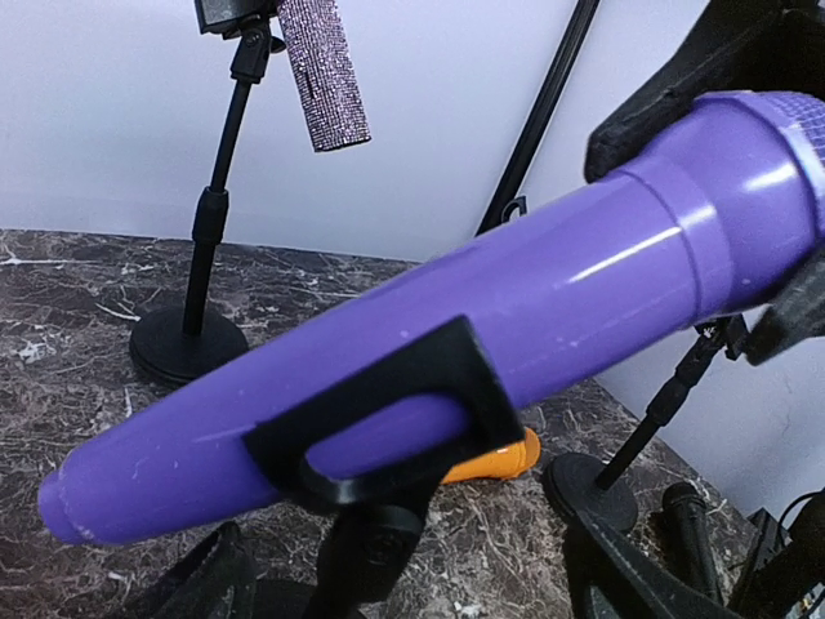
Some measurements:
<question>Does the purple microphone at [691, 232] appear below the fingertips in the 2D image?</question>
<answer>no</answer>
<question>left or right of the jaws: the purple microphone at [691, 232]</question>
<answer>right</answer>
